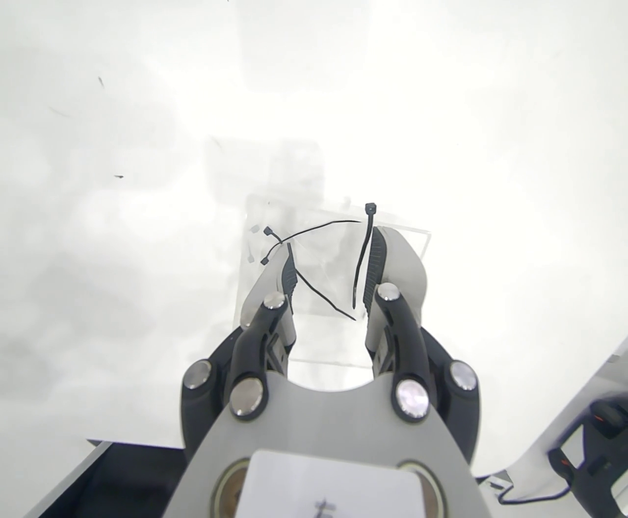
Which is farther out, the point at column 162, row 335 or the point at column 145, row 463? Answer in a sentence.
Answer:
It's the point at column 145, row 463.
Find the depth of the point at column 460, row 49. Tell me briefly.
Answer:
0.124 m or so.
Please tell me the depth of the point at column 150, row 182 as seen from the camera. Answer in a sentence.
Answer:
The camera is 0.131 m from the point at column 150, row 182.
Depth to the point at column 295, row 167, please. Tell me briefly.
Answer:
Close to 0.136 m.
how far is the point at column 145, row 463 from the point at column 383, row 217 in real life
Tell me briefly.
Answer:
0.729 m
What is the depth value of the point at column 356, row 196? Answer in a sentence.
Answer:
The camera is 0.146 m from the point at column 356, row 196.
How far off is the point at column 383, row 217 from whoever took this picture? Answer in a sentence.
Answer:
Its depth is about 0.153 m.
